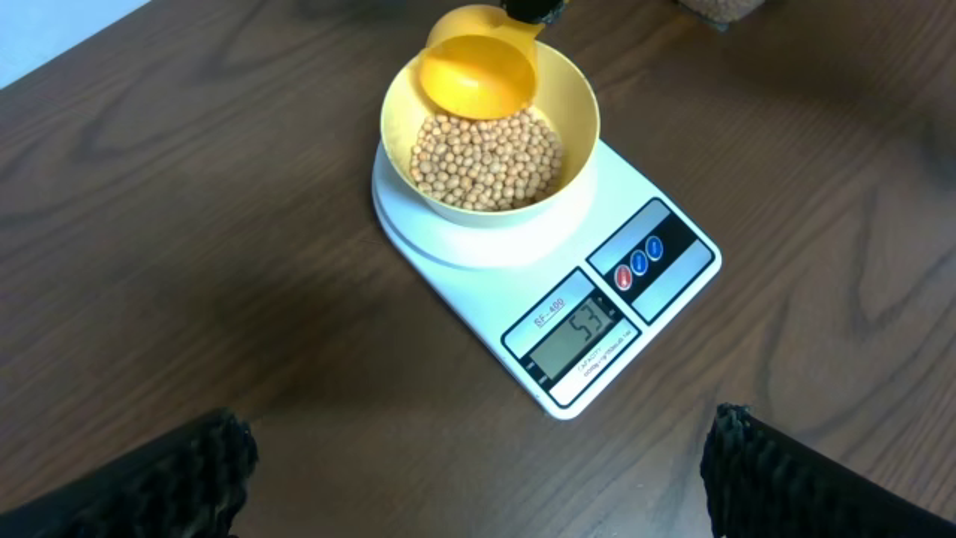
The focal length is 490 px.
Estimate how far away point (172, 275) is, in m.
0.318
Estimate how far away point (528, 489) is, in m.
0.270
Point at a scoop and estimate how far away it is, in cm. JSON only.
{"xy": [480, 54], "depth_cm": 25.7}
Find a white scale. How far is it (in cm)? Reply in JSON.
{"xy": [565, 284], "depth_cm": 29.3}
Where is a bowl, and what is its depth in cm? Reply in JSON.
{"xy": [565, 103], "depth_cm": 28.9}
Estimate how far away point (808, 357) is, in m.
0.297
